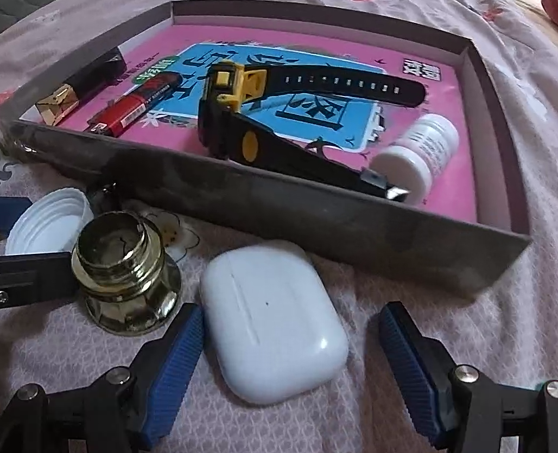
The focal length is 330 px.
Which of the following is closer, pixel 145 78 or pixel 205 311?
pixel 205 311

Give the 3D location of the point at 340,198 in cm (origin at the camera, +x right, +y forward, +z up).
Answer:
(1.9, 10.4, 0.9)

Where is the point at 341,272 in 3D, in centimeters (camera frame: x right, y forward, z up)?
(2.4, 12.8, -1.8)

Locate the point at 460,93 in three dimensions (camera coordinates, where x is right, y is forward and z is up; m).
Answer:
(0.134, 0.206, 0.099)

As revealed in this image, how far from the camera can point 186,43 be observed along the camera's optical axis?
0.867 feet

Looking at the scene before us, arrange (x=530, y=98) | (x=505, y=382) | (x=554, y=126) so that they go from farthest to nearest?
(x=530, y=98)
(x=554, y=126)
(x=505, y=382)

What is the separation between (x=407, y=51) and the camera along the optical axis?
0.247m

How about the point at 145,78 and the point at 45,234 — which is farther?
the point at 145,78

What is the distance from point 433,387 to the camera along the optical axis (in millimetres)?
70

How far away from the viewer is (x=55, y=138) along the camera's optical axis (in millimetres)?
139

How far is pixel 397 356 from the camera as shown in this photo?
9.5cm

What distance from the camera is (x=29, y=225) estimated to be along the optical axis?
13.1cm

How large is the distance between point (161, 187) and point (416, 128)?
0.370 ft

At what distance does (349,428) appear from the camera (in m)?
0.094

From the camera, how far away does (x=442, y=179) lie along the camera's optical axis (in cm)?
14.5

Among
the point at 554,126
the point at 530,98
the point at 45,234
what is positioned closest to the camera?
the point at 45,234

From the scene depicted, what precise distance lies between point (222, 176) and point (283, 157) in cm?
2.5

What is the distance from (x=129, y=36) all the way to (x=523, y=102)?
1.155ft

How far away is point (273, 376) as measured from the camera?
96 millimetres

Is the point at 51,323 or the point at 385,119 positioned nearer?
the point at 51,323

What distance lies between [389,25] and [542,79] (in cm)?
19.9

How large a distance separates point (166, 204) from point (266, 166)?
0.160ft

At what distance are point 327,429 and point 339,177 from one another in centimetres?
8.9
